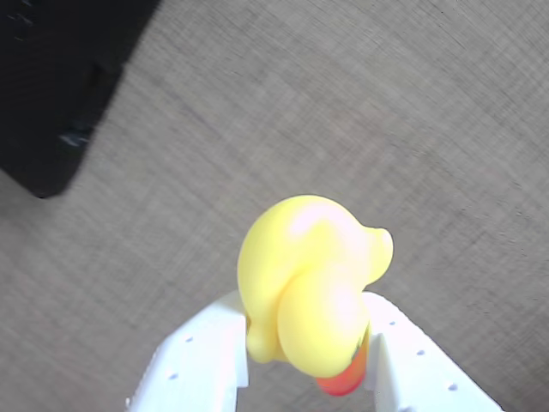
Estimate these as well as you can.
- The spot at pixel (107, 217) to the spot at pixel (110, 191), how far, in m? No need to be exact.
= 0.01
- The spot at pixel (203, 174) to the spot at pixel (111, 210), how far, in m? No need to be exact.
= 0.04
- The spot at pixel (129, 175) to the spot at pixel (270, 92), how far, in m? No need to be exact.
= 0.06
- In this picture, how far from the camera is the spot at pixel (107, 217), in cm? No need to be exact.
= 15
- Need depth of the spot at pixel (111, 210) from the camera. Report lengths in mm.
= 153
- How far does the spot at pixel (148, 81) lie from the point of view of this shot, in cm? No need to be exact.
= 13
